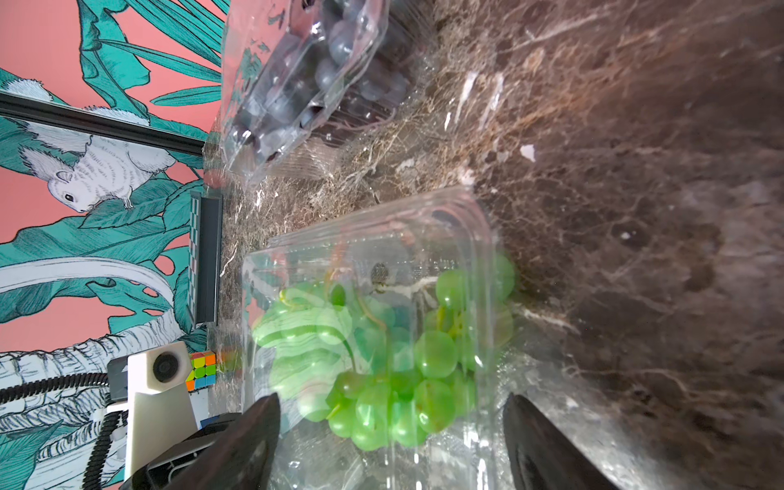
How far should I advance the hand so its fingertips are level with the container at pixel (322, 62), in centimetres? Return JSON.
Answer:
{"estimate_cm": 7.5}
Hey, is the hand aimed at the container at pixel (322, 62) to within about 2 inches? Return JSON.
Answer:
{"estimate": false}
